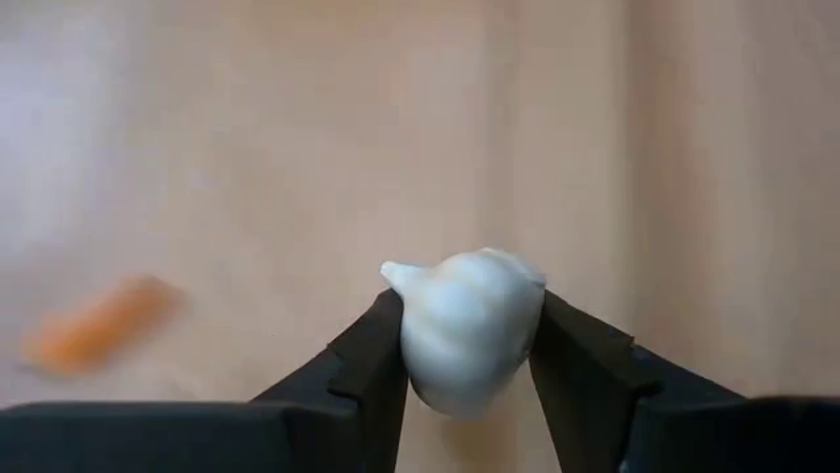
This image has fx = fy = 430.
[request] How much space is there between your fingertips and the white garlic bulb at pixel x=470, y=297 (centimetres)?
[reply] about 2.5 centimeters
